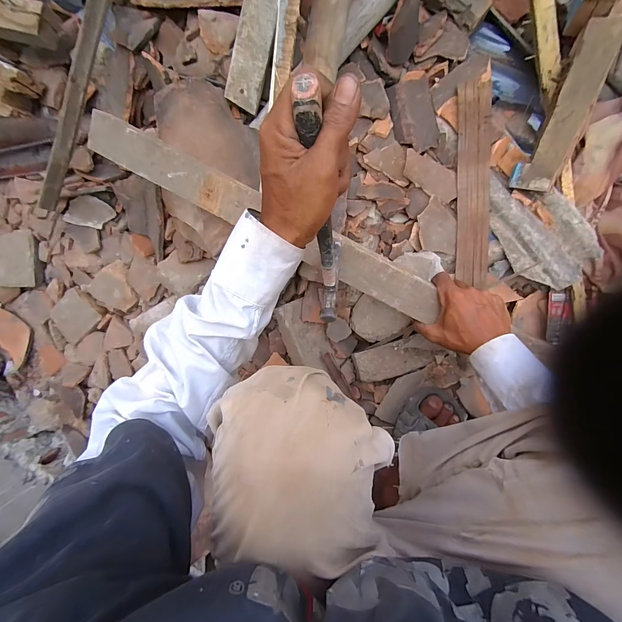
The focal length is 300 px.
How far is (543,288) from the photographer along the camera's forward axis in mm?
544

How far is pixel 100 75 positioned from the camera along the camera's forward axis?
0.655 meters

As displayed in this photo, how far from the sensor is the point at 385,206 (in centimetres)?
55.1

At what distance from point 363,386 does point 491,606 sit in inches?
16.07

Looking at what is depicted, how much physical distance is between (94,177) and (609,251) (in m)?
1.032

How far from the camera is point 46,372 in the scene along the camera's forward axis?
2.645 feet

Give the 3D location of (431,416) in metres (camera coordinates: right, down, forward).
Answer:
(0.226, 0.197, 0.566)

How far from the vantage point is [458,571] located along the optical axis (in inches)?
9.49

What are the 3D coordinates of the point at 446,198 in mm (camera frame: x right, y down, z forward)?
(239, -199, 532)

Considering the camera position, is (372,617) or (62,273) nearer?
(372,617)

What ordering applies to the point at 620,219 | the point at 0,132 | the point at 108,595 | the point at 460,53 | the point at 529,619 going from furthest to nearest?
the point at 0,132, the point at 460,53, the point at 620,219, the point at 529,619, the point at 108,595

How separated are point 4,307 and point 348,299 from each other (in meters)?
0.900

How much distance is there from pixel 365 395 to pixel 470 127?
1.723ft

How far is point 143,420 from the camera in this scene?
259 millimetres

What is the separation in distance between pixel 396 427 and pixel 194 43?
0.829 m

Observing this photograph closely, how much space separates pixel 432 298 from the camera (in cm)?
44.9

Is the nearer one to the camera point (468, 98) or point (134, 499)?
point (134, 499)

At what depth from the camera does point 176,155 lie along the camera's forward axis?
0.445 meters

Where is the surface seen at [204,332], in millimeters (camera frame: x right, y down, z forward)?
(-95, 19, 268)

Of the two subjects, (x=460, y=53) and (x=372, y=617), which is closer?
(x=372, y=617)

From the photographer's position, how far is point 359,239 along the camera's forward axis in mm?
571

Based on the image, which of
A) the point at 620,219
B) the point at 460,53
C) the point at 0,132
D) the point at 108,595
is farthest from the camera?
the point at 0,132

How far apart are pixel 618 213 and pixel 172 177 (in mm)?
711
